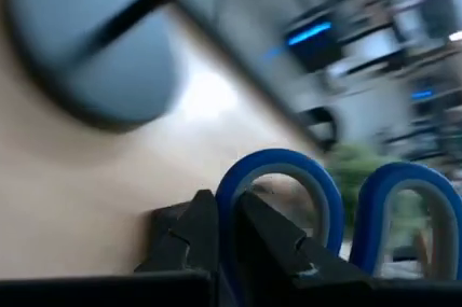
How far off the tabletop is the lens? ~208 millimeters.
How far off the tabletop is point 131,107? ~25 millimeters.
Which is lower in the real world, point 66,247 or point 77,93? Point 66,247.
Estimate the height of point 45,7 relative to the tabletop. ~25 millimeters.
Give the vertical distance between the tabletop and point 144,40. ~25 millimeters.
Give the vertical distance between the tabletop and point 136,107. ~25 millimeters.
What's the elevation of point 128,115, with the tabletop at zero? ~25 millimeters.
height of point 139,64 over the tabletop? ~24 millimeters.
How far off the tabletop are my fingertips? ~147 millimeters.
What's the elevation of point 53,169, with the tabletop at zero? ~0 millimeters.
